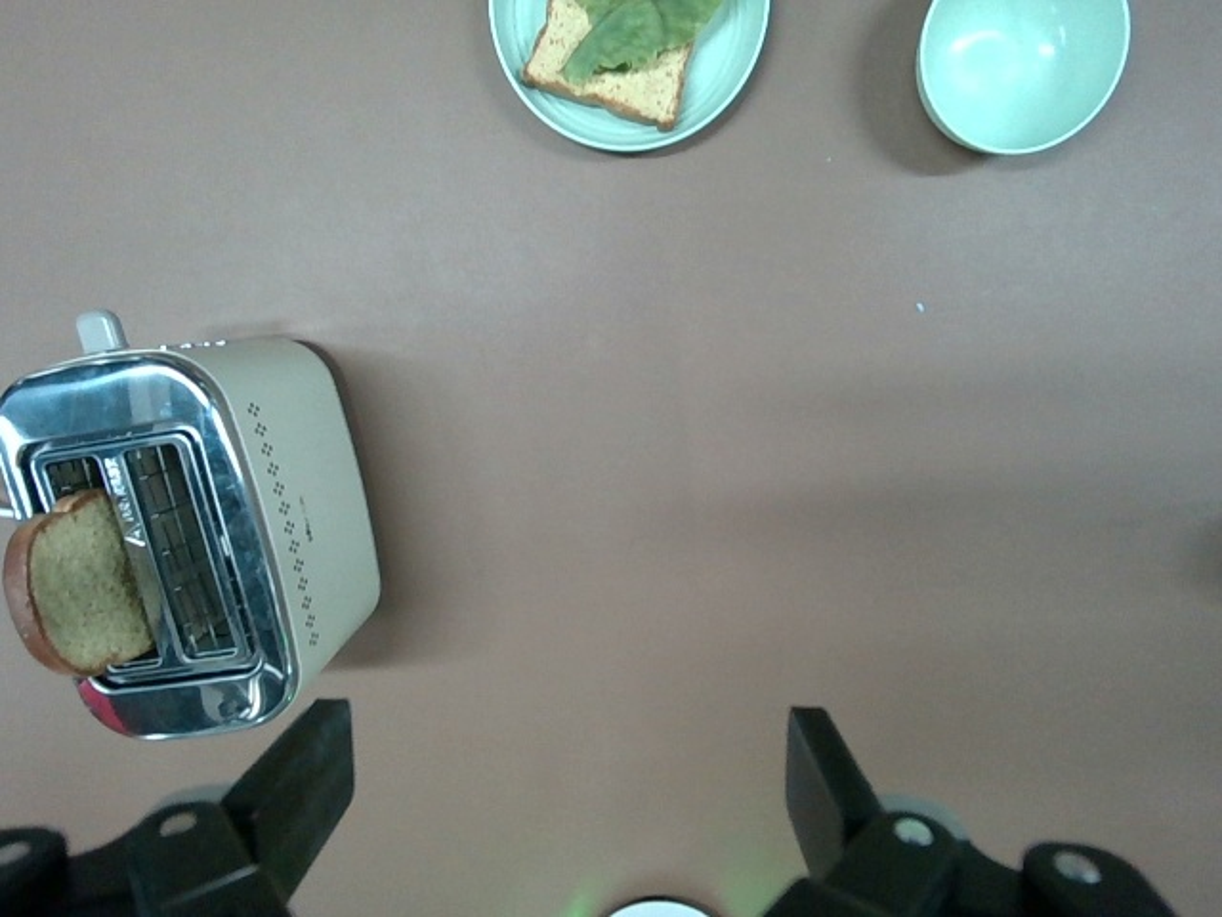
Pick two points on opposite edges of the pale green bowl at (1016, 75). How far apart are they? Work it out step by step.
Real size ≈ 13.7 cm
Edges: (917, 77), (1119, 77)
Size in pixels = 1119 − 917 = 202 px
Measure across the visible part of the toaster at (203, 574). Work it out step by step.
Real size ≈ 24.9 cm
Edges: (152, 348), (238, 728)
Size in pixels = √((238 − 152)² + (728 − 348)²) = 390 px
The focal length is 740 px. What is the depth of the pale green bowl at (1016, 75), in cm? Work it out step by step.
Depth = focal length × real size ÷ size in pixels = 740 × 13.7 ÷ 202 = 50.2 cm
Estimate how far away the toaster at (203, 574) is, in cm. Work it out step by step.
Depth = focal length × real size ÷ size in pixels = 740 × 24.9 ÷ 390 = 47.2 cm
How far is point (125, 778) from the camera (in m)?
0.69
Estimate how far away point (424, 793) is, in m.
0.68
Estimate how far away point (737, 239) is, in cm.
57.0
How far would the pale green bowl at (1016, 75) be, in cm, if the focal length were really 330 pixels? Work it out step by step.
Depth = focal length × real size ÷ size in pixels = 330 × 13.7 ÷ 202 = 22.4 cm
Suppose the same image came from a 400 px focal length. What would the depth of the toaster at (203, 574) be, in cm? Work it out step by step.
Depth = focal length × real size ÷ size in pixels = 400 × 24.9 ÷ 390 = 25.5 cm
